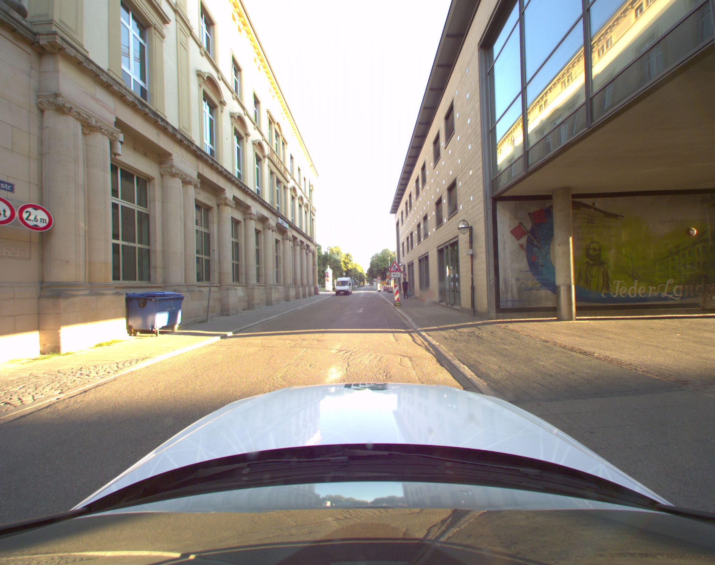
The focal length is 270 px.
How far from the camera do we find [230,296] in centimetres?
1361

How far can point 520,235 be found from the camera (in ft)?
30.3

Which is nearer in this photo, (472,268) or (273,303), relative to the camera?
(472,268)

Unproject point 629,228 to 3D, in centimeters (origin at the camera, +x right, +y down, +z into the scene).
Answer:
(920, -177, 921)

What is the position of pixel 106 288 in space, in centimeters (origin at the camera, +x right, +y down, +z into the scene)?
(-692, 19, 723)

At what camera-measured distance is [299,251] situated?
28.1 m

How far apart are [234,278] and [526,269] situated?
14747 mm

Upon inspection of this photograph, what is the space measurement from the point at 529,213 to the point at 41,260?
13690 mm

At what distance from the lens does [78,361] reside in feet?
18.7

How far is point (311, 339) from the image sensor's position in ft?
24.9

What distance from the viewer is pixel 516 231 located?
926 centimetres

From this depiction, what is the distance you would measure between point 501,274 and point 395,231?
96.8ft

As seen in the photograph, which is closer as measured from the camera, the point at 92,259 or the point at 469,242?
the point at 92,259

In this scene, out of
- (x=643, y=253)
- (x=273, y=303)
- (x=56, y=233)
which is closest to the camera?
(x=56, y=233)

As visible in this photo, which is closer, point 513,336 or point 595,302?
point 513,336

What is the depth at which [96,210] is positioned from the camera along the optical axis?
23.4ft

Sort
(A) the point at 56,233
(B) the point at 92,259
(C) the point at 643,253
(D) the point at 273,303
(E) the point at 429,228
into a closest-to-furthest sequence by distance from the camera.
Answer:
(A) the point at 56,233 → (B) the point at 92,259 → (C) the point at 643,253 → (E) the point at 429,228 → (D) the point at 273,303

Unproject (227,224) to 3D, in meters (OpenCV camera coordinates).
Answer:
(-6.98, -2.86, 13.85)

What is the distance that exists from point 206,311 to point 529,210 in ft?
45.2

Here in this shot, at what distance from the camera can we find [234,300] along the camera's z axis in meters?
14.1

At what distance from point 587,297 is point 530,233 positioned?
2933 millimetres

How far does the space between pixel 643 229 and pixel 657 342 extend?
600 centimetres

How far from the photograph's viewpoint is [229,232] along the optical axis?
13.9 m
